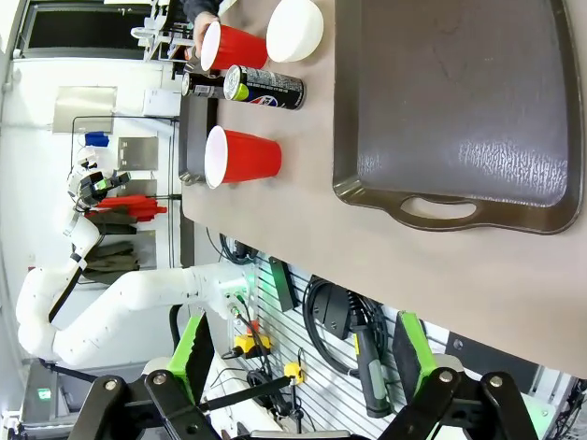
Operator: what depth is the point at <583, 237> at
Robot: I'd estimate 194mm.
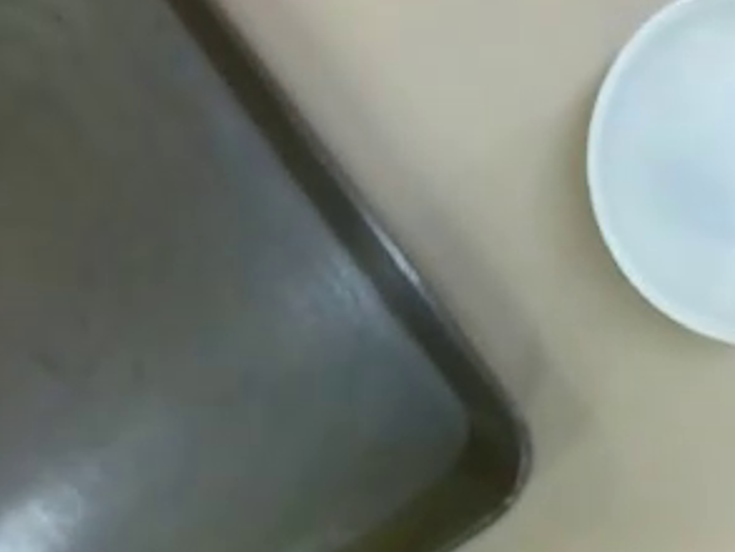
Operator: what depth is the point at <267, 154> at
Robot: I'd estimate 295mm.
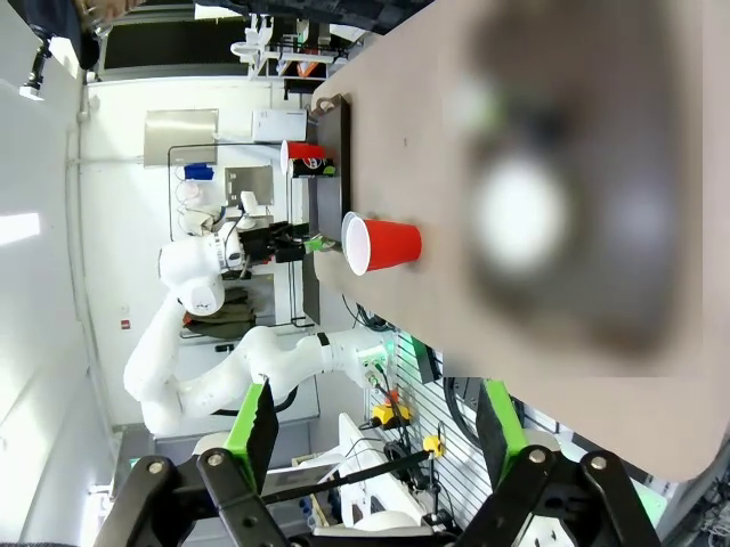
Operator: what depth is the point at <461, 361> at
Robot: I'd estimate 624mm.
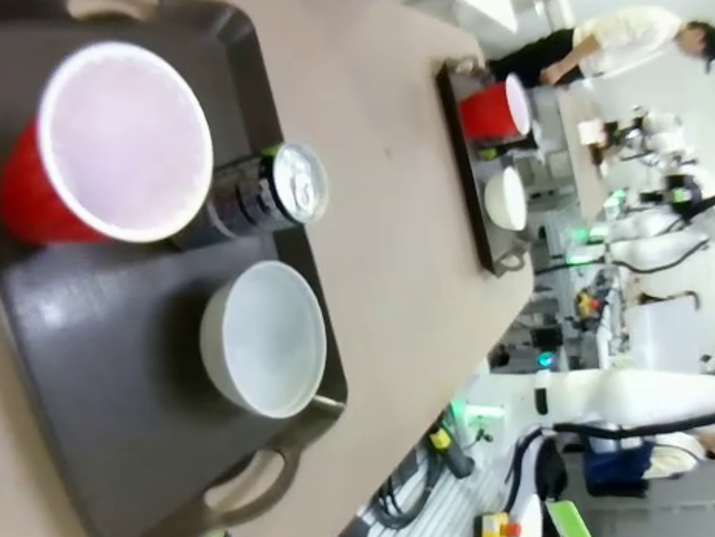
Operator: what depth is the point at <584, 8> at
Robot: I'd estimate 3886mm.
